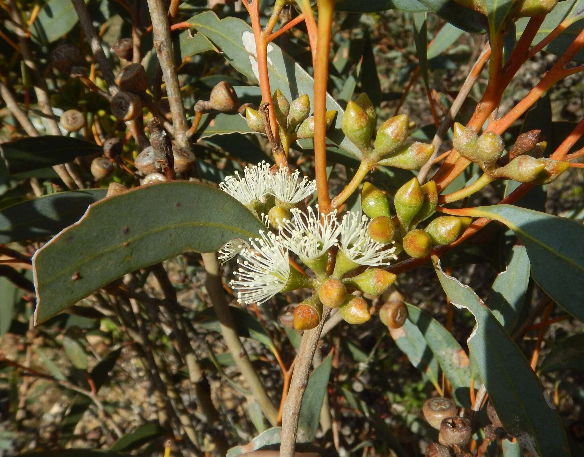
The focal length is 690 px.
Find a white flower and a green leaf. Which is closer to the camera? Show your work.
White flower: at (261, 269), depth ≈ 20.5 cm
Green leaf: at (134, 239), depth ≈ 15.7 cm
Depths: 15.7 < 20.5
Closer to the camera: green leaf
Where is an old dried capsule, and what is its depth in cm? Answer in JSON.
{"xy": [438, 410], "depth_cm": 21.9}
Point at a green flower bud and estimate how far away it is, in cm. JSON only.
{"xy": [409, 156], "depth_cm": 17.3}
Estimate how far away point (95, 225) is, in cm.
15.1
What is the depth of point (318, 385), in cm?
26.2
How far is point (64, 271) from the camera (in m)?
0.147
